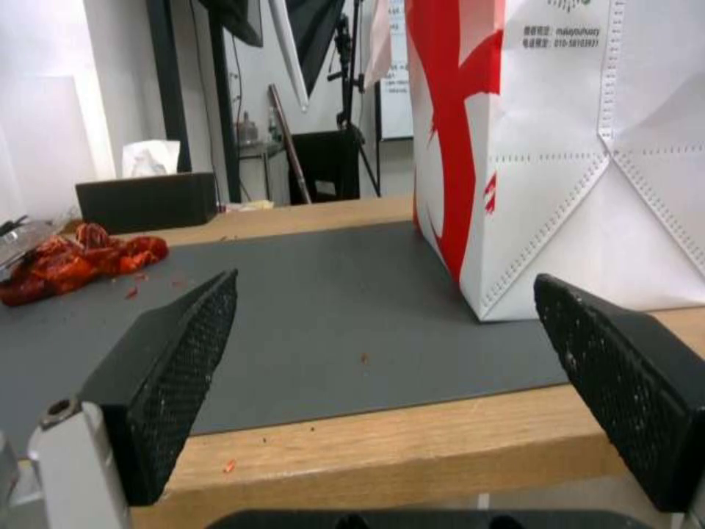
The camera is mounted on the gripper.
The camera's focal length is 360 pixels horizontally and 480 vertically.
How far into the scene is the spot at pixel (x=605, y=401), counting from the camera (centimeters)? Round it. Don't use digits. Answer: Nine centimetres.
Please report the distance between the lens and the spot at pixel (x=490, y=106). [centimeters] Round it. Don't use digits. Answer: Twenty-five centimetres.
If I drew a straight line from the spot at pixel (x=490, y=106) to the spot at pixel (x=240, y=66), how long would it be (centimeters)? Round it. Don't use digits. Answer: Two hundred fifty-eight centimetres.
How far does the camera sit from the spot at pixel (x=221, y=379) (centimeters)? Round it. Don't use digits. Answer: Twenty-five centimetres.
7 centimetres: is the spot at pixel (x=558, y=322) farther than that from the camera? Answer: Yes.
